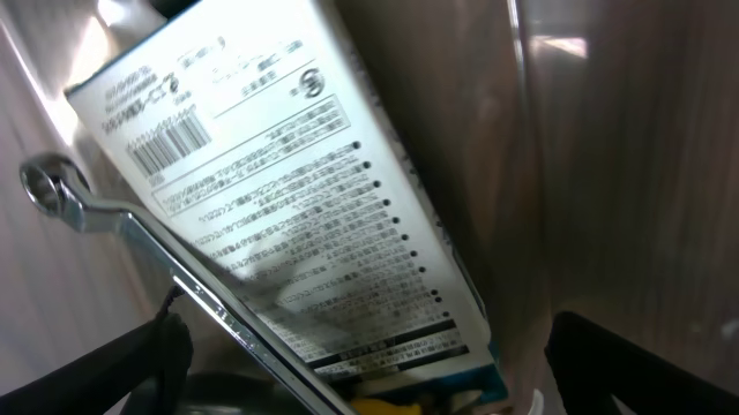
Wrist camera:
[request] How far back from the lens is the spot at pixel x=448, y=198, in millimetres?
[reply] 147 millimetres
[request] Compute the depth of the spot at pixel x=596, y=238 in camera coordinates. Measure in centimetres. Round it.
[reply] 16 centimetres
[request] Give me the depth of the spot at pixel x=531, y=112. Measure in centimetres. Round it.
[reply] 14 centimetres
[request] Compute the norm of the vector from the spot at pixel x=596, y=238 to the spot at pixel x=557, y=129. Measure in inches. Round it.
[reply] 2 inches
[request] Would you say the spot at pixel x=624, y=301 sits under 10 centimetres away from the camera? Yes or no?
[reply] no
